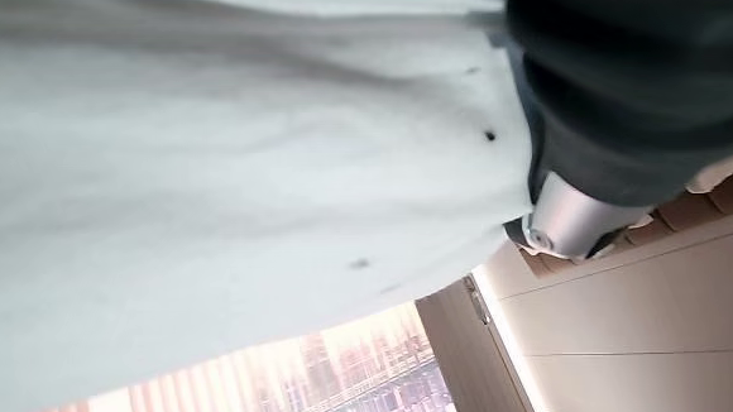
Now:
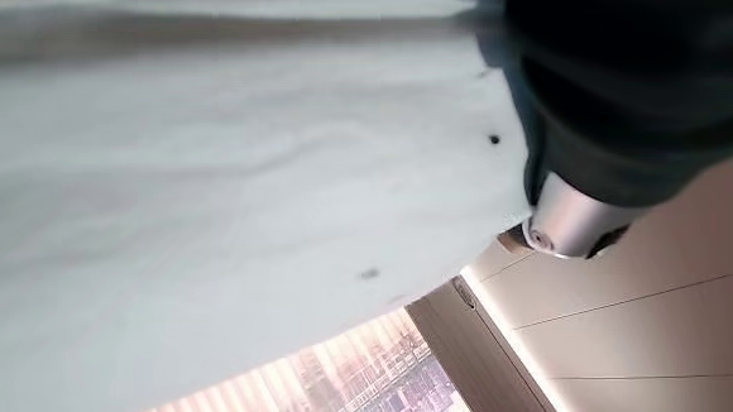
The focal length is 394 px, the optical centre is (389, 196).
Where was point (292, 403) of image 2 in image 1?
[292, 378]
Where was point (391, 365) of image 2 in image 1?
[392, 363]
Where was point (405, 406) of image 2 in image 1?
[398, 406]
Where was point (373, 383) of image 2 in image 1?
[372, 377]
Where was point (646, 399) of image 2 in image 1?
out of view
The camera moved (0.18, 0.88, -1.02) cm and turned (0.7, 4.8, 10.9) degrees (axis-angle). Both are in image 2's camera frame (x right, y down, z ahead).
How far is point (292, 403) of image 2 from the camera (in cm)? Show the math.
Match in image 1: (292, 378)
Lens distortion: small
With the camera's turn undone = (292, 378) rotated by (-0.7, -4.8, -10.9) degrees = (294, 406)
Parallax in y = 406 - 403 = 3 px, too small to triangulate
Depth ≈ 169.4 cm
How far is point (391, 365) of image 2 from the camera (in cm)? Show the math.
Match in image 1: (392, 363)
Lens distortion: small
With the camera's turn undone = (392, 363) rotated by (-0.7, -4.8, -10.9) degrees = (391, 368)
Parallax in y = 368 - 365 = 3 px, too small to triangulate
Depth ≈ 185.1 cm
